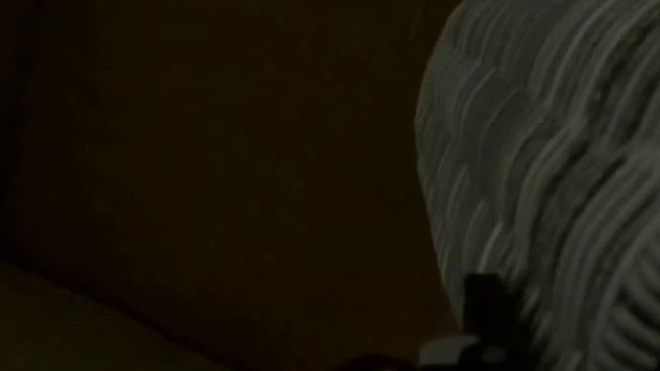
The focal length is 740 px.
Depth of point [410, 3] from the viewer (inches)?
20.3 inches
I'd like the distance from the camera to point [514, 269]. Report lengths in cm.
14.6 centimetres
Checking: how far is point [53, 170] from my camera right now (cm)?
64.8 centimetres
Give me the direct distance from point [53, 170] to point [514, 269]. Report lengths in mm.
570 millimetres
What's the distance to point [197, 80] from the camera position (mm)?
584 millimetres
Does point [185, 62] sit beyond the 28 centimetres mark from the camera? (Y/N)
Y
